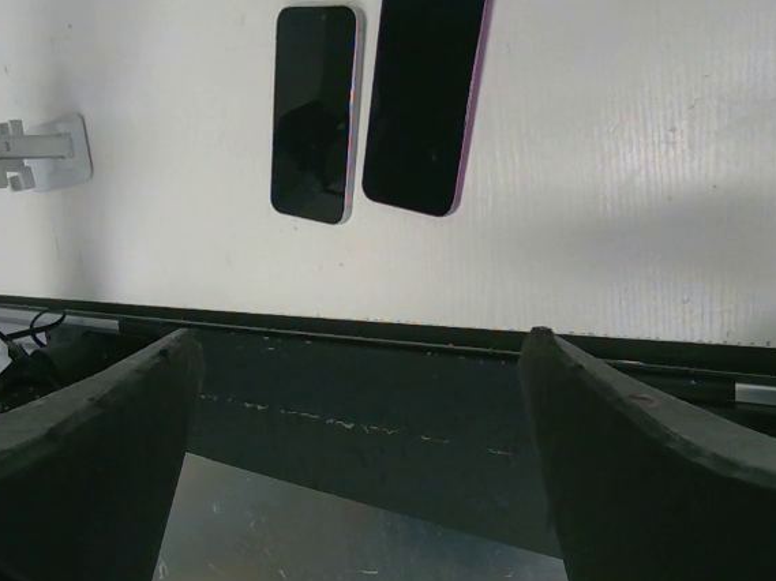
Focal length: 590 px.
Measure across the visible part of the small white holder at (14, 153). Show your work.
True span: about 6.8 cm
Edge pixels: (14, 190), (15, 120)
Apparent span = sqrt((15 - 14)^2 + (190 - 120)^2) = 70 px
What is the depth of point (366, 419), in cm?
44.3
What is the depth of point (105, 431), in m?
0.096
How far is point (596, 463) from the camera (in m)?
0.100
